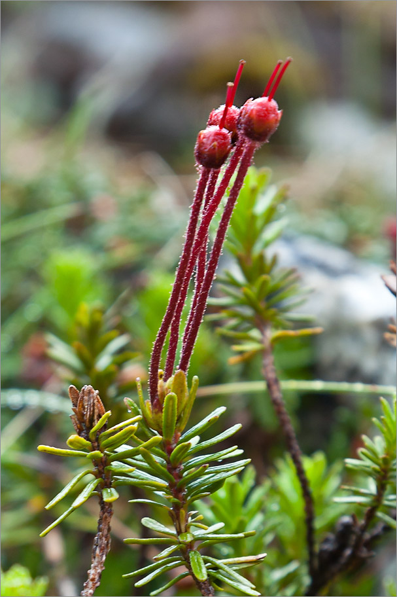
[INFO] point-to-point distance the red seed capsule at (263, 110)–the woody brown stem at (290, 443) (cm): 5.1
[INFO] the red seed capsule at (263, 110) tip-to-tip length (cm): 1.0
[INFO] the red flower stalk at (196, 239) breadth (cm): 0.4
